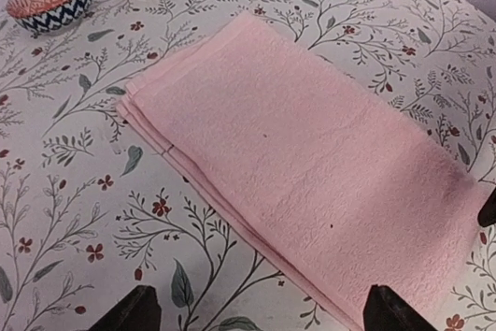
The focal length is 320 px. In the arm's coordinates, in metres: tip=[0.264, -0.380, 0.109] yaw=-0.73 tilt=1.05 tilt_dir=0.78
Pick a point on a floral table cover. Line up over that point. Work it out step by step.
Floral table cover: at (80, 217)
Going straight down, the gripper lands at: (247, 320)
Gap right in the image ≈ -0.124 m
Gap up in the image ≈ 0.061 m
Image right, in the arm's axes = (cos(yaw), sin(yaw)) = (cos(-0.73), sin(-0.73)) = (0.745, -0.667)
Image up, in the arm's axes = (-sin(yaw), cos(yaw)) = (0.667, 0.745)
Move = gap right × image right + gap up × image up = -0.124 × (0.745, -0.667) + 0.061 × (0.667, 0.745) = (-0.052, 0.128) m
Goal = tip + move = (0.264, -0.380) + (-0.052, 0.128) = (0.212, -0.252) m
Length of the move = √((-0.052)² + 0.128²) = 0.138 m
Lined up before moving (within 0.02 m)? 0.138 ≥ 0.02, so no
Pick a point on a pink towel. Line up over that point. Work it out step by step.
Pink towel: at (321, 175)
Going straight down, the gripper lands at: (247, 320)
Gap right in the image ≈ 0.053 m
Gap up in the image ≈ 0.104 m
Image right, in the arm's axes = (cos(yaw), sin(yaw)) = (cos(-0.73), sin(-0.73)) = (0.745, -0.667)
Image up, in the arm's axes = (-sin(yaw), cos(yaw)) = (0.667, 0.745)
Move = gap right × image right + gap up × image up = 0.053 × (0.745, -0.667) + 0.104 × (0.667, 0.745) = (0.109, 0.042) m
Goal = tip + move = (0.264, -0.380) + (0.109, 0.042) = (0.373, -0.338) m
Length of the move = √(0.109² + 0.042²) = 0.117 m
Lined up before moving (within 0.02 m)? 0.117 ≥ 0.02, so no
